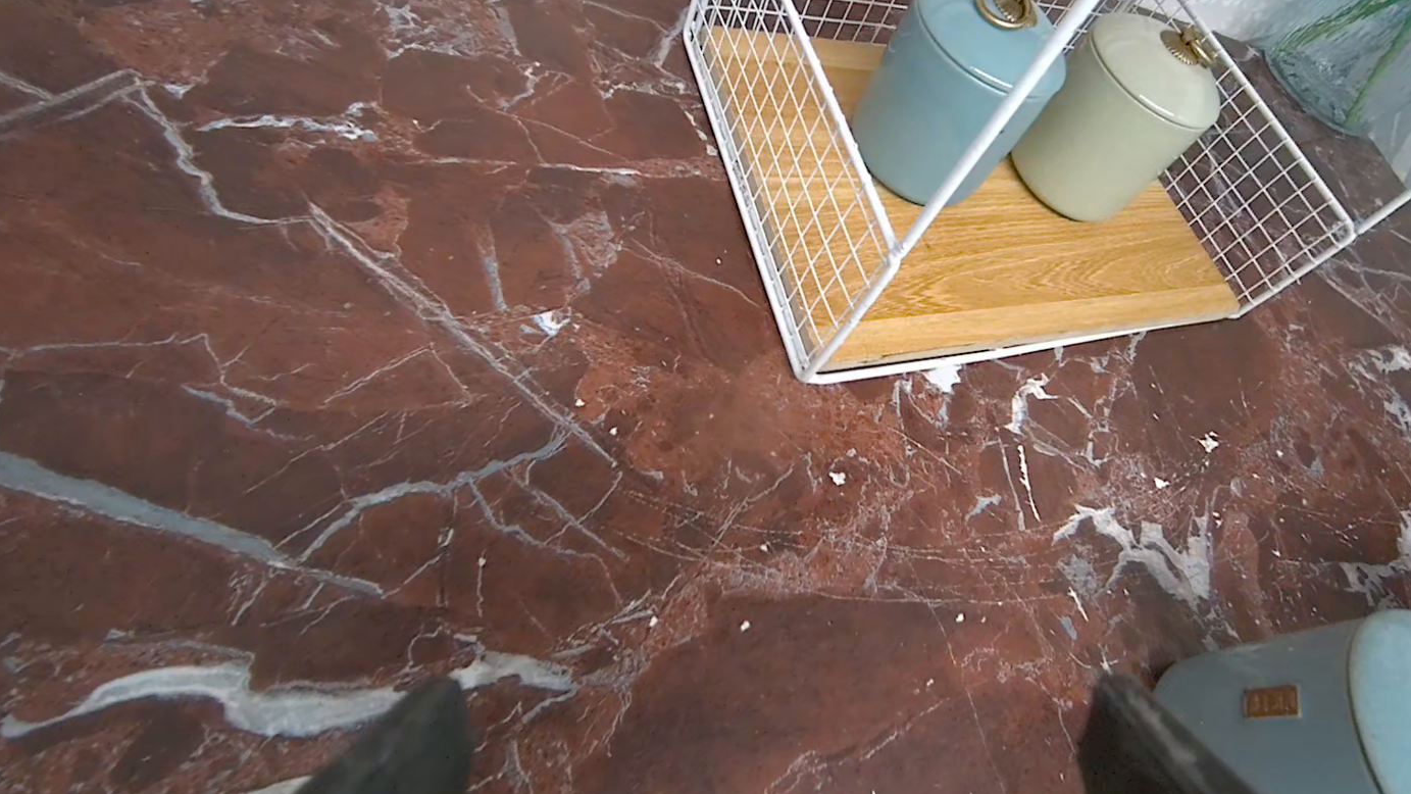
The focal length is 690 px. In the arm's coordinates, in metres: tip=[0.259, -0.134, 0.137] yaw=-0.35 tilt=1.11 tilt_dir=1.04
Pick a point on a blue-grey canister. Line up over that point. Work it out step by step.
Blue-grey canister: at (974, 30)
Spot straight below the gripper: (615, 775)
Offset right in the image ≈ 0.099 m
Offset up in the image ≈ 0.245 m
Image right, in the arm's axes = (cos(yaw), sin(yaw)) = (cos(-0.35), sin(-0.35)) = (0.939, -0.343)
Image up, in the arm's axes = (-sin(yaw), cos(yaw)) = (0.343, 0.939)
Move = offset right · image right + offset up · image up = 0.099 · (0.939, -0.343) + 0.245 · (0.343, 0.939) = (0.177, 0.196) m
Target = tip + move = (0.259, -0.134) + (0.177, 0.196) = (0.436, 0.062) m
Distance to move = √(0.177² + 0.196²) = 0.264 m
Lined up to begin with (within 0.02 m)? 0.264 ≥ 0.02, so no
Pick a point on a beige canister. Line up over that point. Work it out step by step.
Beige canister: at (1130, 110)
Spot straight below the gripper: (615, 775)
Offset right in the image ≈ 0.195 m
Offset up in the image ≈ 0.250 m
Image right, in the arm's axes = (cos(yaw), sin(yaw)) = (cos(-0.35), sin(-0.35)) = (0.939, -0.343)
Image up, in the arm's axes = (-sin(yaw), cos(yaw)) = (0.343, 0.939)
Move = offset right · image right + offset up · image up = 0.195 · (0.939, -0.343) + 0.250 · (0.343, 0.939) = (0.269, 0.168) m
Target = tip + move = (0.259, -0.134) + (0.269, 0.168) = (0.528, 0.034) m
Distance to move = √(0.269² + 0.168²) = 0.317 m
Lined up to begin with (within 0.02 m)? 0.317 ≥ 0.02, so no
